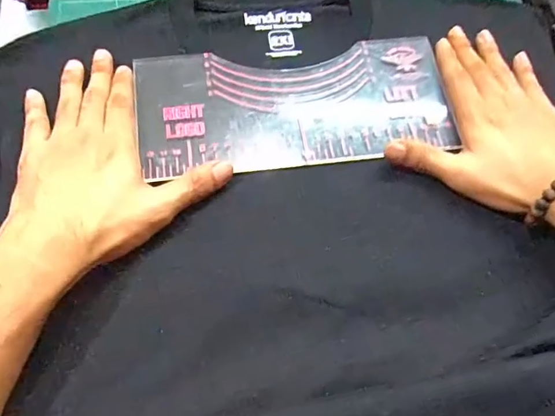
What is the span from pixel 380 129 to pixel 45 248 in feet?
0.842

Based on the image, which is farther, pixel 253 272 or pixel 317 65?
pixel 317 65

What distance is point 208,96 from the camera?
0.367m

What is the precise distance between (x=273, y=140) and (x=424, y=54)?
16.3 centimetres

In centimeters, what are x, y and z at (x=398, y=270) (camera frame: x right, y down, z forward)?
(9.4, 4.9, 34.9)

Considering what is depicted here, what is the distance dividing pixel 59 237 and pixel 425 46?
0.336 metres

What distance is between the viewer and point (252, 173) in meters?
0.345

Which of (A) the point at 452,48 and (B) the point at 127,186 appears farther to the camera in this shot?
(A) the point at 452,48

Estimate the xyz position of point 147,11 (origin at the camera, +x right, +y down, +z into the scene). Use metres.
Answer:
(-0.114, -0.173, 0.396)

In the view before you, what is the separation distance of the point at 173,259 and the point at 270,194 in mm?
88

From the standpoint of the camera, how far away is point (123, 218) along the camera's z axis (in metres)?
0.290

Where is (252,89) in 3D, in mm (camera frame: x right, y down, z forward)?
(-21, -98, 374)

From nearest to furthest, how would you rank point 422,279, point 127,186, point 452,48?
1. point 127,186
2. point 422,279
3. point 452,48

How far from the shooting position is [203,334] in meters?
0.331

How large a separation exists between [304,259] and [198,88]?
0.163 meters

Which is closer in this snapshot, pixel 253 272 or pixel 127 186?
pixel 127 186

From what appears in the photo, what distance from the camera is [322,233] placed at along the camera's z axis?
356 mm

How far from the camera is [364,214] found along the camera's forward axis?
35.5 centimetres

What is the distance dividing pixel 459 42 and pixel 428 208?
16.2cm

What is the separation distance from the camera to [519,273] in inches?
12.60

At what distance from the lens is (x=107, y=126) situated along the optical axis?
0.327m

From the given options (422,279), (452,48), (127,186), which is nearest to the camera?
(127,186)

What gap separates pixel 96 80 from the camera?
35.8 centimetres
